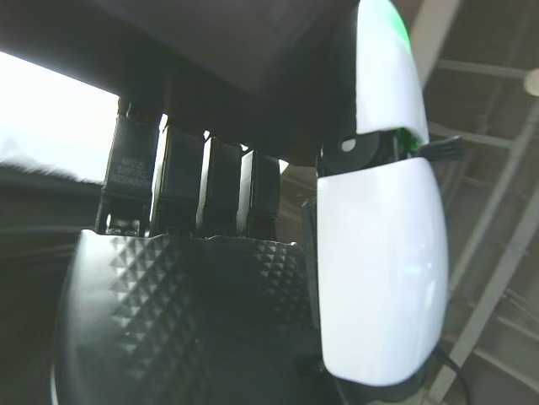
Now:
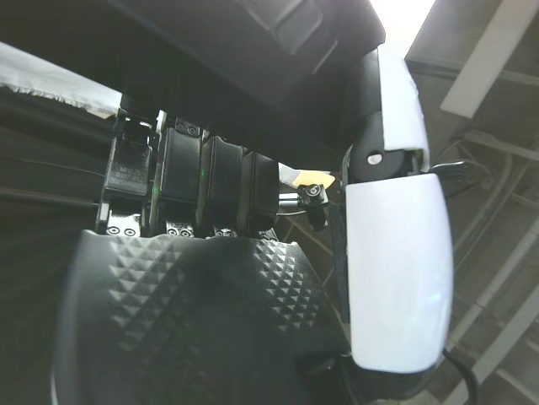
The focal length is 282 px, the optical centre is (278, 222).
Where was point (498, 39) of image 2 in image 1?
[429, 29]
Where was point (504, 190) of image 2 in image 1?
[456, 174]
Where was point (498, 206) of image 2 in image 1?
[452, 190]
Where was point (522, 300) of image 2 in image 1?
[487, 278]
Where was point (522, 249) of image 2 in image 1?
[480, 229]
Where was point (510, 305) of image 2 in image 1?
[477, 284]
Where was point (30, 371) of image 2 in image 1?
out of view
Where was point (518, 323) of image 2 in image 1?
[487, 301]
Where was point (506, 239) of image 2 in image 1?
[464, 221]
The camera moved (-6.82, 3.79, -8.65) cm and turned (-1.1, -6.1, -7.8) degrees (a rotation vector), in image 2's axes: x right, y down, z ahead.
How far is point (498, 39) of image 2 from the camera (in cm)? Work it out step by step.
Match in image 1: (429, 29)
Lens distortion: too large to triangulate
Depth by eye ~ 170.0 cm
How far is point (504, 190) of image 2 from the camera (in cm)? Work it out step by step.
Match in image 1: (456, 174)
Lens distortion: too large to triangulate
Depth by eye ~ 197.2 cm
